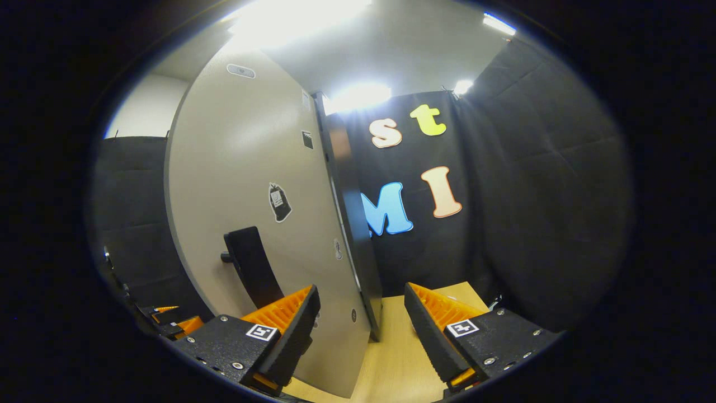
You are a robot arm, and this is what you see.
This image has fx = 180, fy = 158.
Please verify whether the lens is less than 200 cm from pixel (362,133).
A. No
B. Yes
B
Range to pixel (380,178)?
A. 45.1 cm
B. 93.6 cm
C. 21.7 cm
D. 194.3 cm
B
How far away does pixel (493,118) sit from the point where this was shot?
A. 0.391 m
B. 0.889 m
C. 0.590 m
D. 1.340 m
C
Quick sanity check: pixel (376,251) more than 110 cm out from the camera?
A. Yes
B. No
B
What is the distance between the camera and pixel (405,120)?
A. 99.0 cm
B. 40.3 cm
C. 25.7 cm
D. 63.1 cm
A
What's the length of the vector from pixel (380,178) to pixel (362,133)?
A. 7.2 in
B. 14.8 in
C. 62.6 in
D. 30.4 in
B
